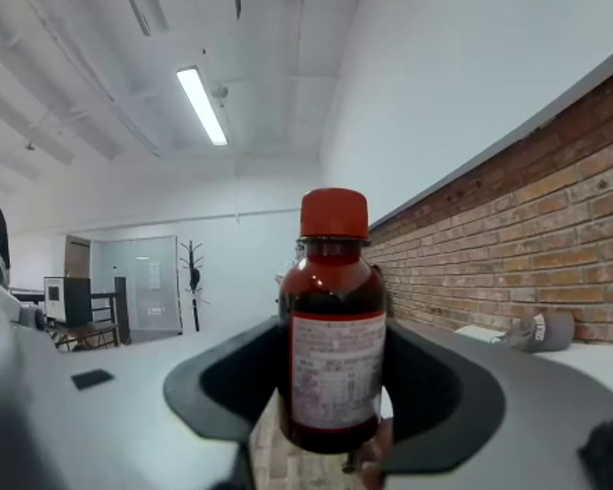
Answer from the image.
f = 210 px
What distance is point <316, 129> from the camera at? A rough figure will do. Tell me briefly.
2.8 meters, roughly.
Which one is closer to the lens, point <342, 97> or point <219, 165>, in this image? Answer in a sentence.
That would be point <342, 97>.
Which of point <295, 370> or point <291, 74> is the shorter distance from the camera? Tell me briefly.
Should be point <295, 370>.
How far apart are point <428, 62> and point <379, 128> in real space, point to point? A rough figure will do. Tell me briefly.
Just about 0.6 meters.
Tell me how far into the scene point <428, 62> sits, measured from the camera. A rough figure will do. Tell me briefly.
Approximately 0.6 meters.
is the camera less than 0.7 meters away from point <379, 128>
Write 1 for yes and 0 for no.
0
